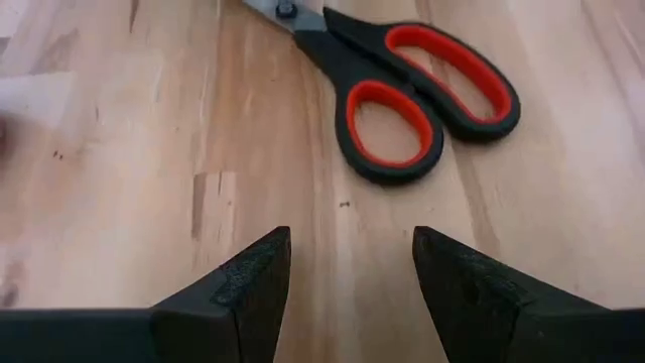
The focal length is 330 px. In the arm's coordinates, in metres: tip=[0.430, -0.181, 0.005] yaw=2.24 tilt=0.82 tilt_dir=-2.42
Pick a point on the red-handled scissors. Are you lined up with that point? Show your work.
Red-handled scissors: at (350, 45)
Going straight down, the gripper lands at: (354, 248)
Offset right in the image ≈ 0.001 m
Offset up in the image ≈ 0.093 m
Image right, in the arm's axes = (cos(yaw), sin(yaw)) = (cos(2.24), sin(2.24)) = (-0.620, 0.784)
Image up, in the arm's axes = (-sin(yaw), cos(yaw)) = (-0.784, -0.620)
Move = offset right × image right + offset up × image up = 0.001 × (-0.620, 0.784) + 0.093 × (-0.784, -0.620) = (-0.074, -0.057) m
New position = tip + move = (0.430, -0.181) + (-0.074, -0.057) = (0.356, -0.238) m
Length of the move = √((-0.074)² + (-0.057)²) = 0.093 m
Lined up (within 0.02 m)? 0.093 ≥ 0.02, so no
